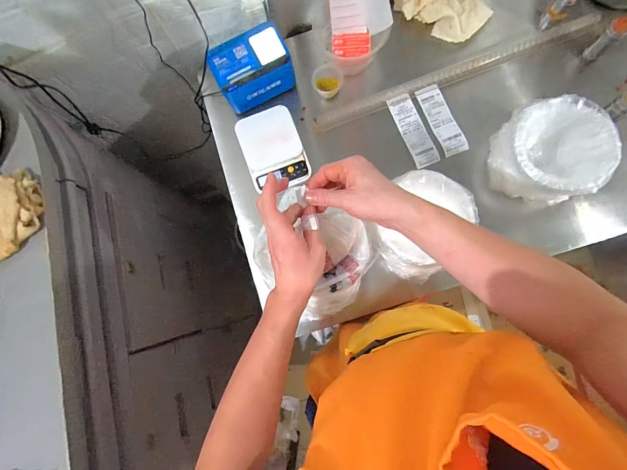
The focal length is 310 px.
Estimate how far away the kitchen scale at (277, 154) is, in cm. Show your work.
Endpoints: (263, 111), (290, 187)
Actual size ≈ 18.3 cm
Size in the image = √((290 - 263)² + (187 - 111)²) = 81 px
Distance from the camera = focal length × actual size / size in the image = 310 × 18.3 / 81 = 70.0 cm
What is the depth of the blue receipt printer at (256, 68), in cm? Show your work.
Endpoints: (218, 85), (288, 50)
Actual size ≈ 17.9 cm
Size in the image = √((288 - 218)² + (85 - 50)²) = 78 px
Distance from the camera = focal length × actual size / size in the image = 310 × 17.9 / 78 = 71.1 cm
